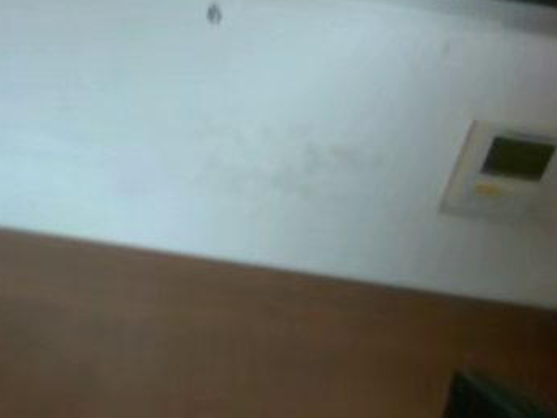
Is point (239,63) farther from the camera than point (450,277)? Answer in JSON.
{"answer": false}

Is point (101,341) farther from the camera than point (154,162)? Answer in JSON.
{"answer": false}

Is point (5,292) farther from the camera than point (357,164)? Answer in JSON.
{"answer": false}

Estimate the true distance between point (5,292) and point (357,164). (in m) Answer in JSON.
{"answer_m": 0.473}

Measure point (239,63) to point (15,338), straight line. (in m) Answer in JSON.
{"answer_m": 0.408}

Guess how far point (15,338) is from the lens. (in m) Answer in JSON.
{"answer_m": 0.520}

